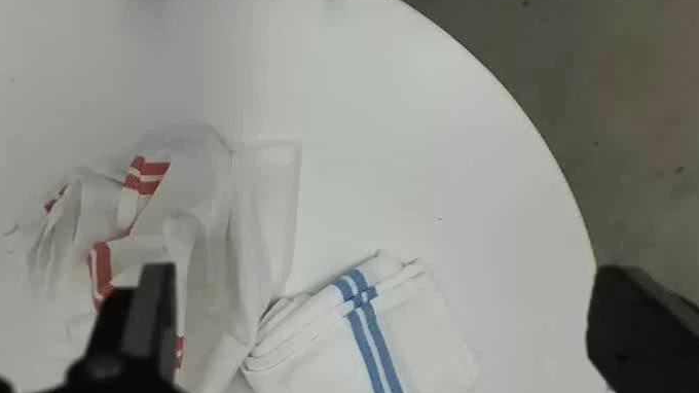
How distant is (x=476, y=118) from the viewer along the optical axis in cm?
62.7

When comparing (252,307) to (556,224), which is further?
(556,224)

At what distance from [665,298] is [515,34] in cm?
140.6

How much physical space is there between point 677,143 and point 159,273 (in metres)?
1.733

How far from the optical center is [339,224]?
0.606 meters

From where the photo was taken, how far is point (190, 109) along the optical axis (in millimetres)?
538

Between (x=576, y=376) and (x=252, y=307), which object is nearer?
(x=252, y=307)

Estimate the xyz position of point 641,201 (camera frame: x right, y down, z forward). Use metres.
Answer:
(0.617, 0.011, 1.727)

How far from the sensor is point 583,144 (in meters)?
1.626

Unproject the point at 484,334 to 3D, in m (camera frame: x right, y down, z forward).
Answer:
(0.116, 0.122, 0.686)

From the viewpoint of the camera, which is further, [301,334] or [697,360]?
[301,334]

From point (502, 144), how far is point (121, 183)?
311 millimetres

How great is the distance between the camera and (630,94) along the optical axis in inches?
64.33

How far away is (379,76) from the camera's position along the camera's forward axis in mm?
587

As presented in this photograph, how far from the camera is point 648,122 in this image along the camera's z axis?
1672mm

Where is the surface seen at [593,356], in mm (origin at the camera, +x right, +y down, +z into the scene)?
(51, 34, 171)

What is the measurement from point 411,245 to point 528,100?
0.986m

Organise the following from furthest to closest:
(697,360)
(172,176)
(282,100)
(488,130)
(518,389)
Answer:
(518,389) → (488,130) → (282,100) → (172,176) → (697,360)

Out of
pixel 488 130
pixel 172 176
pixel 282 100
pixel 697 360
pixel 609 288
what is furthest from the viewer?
pixel 488 130

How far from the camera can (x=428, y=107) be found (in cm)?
60.9

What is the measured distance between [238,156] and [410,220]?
15.9cm

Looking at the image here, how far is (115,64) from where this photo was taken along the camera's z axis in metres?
0.511

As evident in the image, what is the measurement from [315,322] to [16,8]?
315 millimetres
